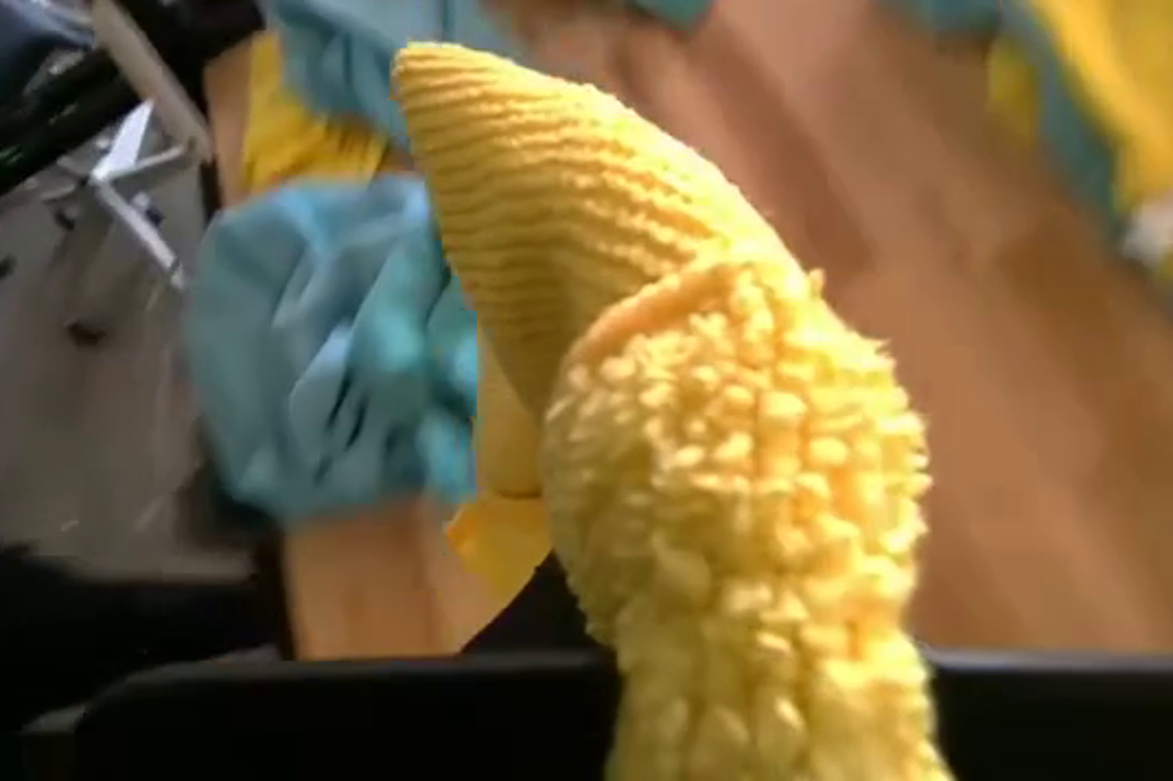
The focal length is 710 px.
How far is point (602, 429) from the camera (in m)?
0.071
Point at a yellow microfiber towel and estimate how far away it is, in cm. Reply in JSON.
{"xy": [716, 403], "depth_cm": 6.9}
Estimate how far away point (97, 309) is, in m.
1.901
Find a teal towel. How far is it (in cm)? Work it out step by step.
Location: (327, 320)
Endpoints: (313, 185), (349, 507)
Apparent span = √((349 - 313)² + (507 - 185)²) = 324 px
True span ≈ 18.2 cm
Depth = focal length · true span / apparent span = 710 · 18.2 / 324 = 39.9 cm
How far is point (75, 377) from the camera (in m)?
1.844
